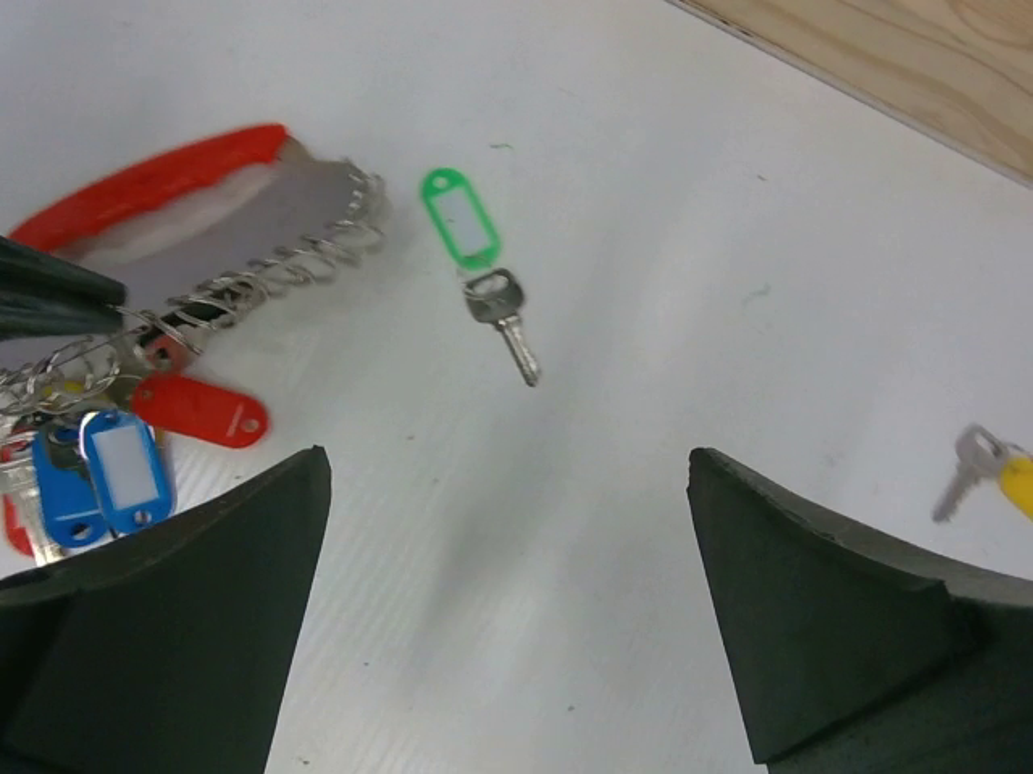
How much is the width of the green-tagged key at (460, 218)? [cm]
2.3 cm
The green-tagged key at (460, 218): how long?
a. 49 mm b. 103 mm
a.
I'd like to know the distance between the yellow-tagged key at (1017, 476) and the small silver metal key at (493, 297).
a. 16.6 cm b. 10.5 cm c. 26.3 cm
c.
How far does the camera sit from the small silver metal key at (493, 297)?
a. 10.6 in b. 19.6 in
a.
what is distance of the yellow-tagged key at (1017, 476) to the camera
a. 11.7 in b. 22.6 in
a.
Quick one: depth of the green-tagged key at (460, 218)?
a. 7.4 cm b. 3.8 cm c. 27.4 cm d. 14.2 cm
c.
